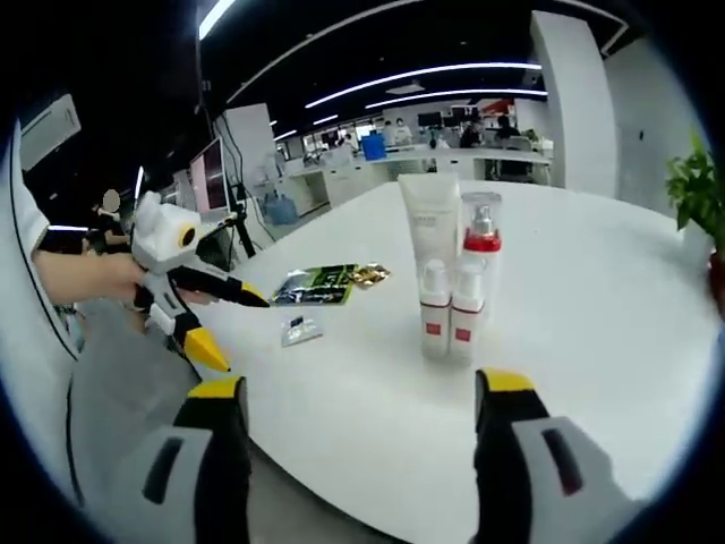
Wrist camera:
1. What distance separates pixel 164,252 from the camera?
About 17.7 centimeters.
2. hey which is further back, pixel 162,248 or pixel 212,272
Pixel 212,272.
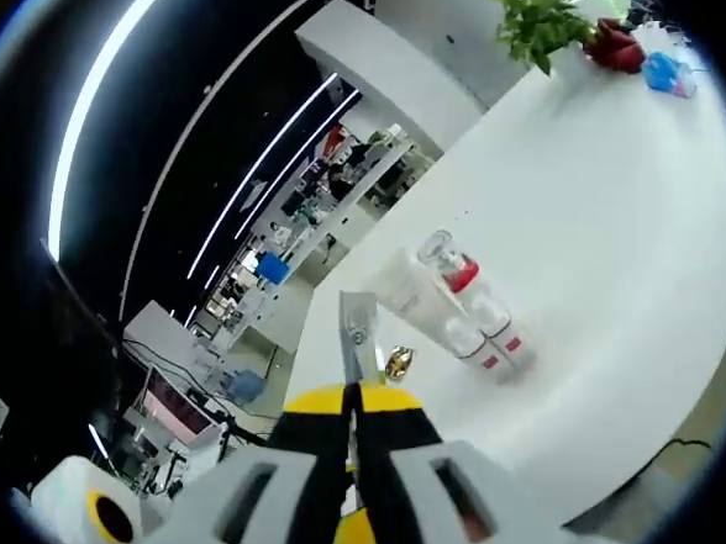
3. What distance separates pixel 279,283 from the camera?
About 284.2 centimeters.
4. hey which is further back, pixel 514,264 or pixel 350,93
Pixel 350,93.
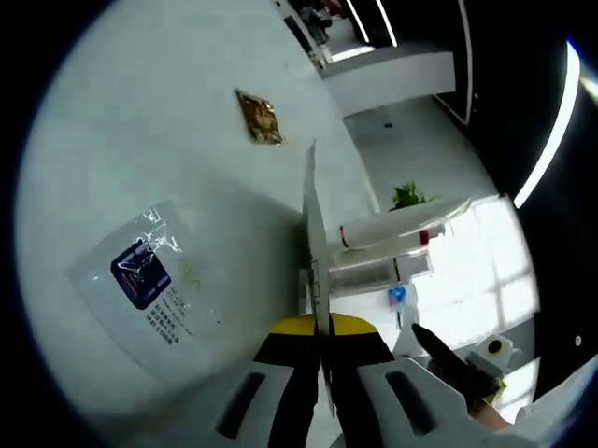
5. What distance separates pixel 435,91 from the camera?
About 194.8 centimeters.
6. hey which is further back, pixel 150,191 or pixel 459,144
Pixel 459,144.
